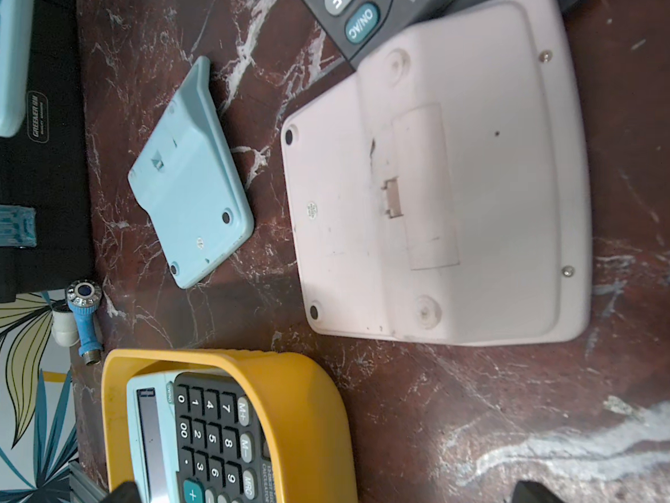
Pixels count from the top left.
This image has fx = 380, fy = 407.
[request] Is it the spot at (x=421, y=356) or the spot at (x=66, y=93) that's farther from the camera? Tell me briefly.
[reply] I'd go with the spot at (x=66, y=93).
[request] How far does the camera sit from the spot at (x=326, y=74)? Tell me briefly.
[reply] It's roughly 23.3 centimeters from the lens.
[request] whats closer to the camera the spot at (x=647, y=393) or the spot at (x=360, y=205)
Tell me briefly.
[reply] That would be the spot at (x=647, y=393).
